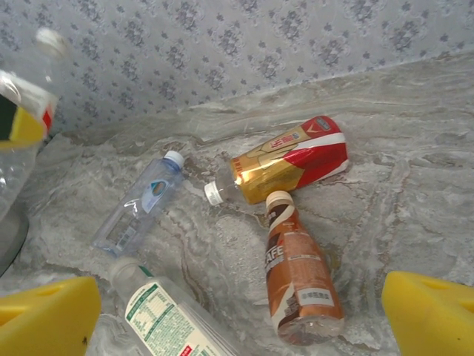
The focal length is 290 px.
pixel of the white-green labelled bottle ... (167, 320)
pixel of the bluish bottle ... (137, 208)
